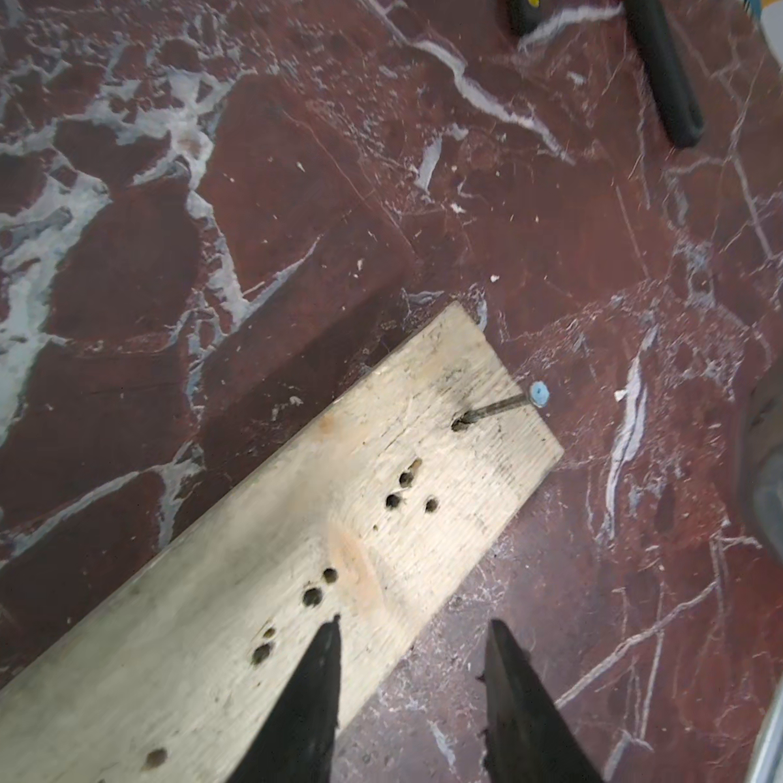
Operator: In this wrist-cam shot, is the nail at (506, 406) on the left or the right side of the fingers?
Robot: right
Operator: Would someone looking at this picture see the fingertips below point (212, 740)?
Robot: nope
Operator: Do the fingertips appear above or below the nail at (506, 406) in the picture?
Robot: below
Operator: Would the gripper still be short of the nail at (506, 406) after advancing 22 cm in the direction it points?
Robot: nope
